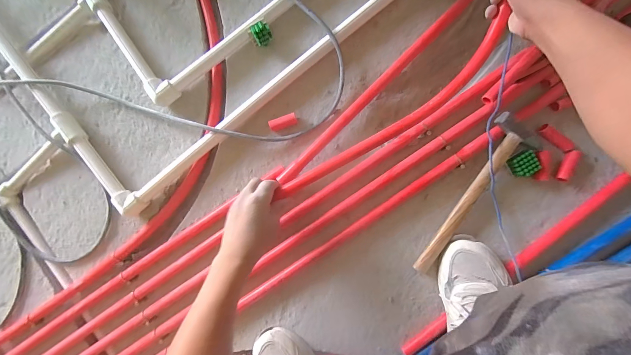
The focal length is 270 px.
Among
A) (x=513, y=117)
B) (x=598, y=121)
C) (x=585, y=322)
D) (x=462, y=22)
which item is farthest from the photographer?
(x=462, y=22)

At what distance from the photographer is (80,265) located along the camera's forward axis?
0.547 metres

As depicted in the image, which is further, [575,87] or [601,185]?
[601,185]

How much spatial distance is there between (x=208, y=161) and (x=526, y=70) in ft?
1.939

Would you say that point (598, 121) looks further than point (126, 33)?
No

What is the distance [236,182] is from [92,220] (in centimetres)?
30.7

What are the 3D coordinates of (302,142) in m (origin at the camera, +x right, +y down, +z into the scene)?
(-0.025, -0.067, 0.520)

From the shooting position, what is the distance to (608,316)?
0.104 metres

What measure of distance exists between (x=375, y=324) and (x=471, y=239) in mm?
237

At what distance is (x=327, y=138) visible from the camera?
1.607 ft

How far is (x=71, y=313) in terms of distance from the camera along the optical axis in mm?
529

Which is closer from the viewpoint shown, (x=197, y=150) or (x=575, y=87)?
(x=575, y=87)

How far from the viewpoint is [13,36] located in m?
0.555

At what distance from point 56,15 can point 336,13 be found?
0.586m

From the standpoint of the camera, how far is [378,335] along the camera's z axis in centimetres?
51.1

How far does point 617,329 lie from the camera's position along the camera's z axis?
0.099 meters

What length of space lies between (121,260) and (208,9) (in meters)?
0.528

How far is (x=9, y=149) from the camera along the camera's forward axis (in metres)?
0.562

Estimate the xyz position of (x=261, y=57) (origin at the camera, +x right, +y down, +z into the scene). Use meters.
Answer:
(-0.103, -0.232, 0.520)

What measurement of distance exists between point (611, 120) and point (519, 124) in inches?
7.77

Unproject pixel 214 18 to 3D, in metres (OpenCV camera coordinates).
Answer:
(-0.203, -0.318, 0.542)

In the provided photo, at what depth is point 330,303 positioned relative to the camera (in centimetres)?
52.1

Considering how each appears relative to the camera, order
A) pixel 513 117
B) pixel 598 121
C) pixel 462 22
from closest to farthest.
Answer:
pixel 598 121 → pixel 513 117 → pixel 462 22
